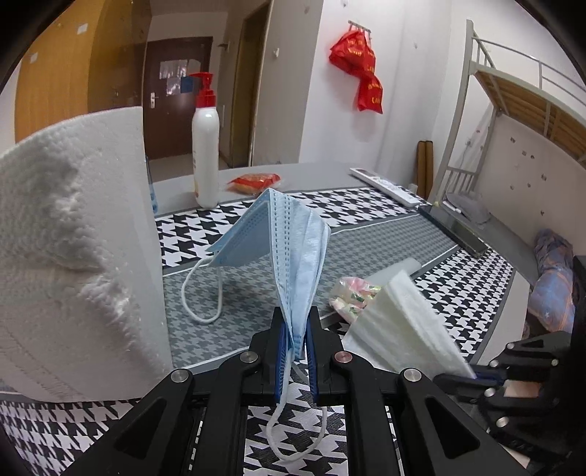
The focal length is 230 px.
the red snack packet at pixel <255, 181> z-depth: 36 centimetres.
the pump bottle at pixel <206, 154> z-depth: 26 centimetres.
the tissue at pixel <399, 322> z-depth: 14 centimetres.
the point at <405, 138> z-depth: 169 centimetres.
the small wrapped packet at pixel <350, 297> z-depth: 18 centimetres.
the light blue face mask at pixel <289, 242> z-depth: 12 centimetres.
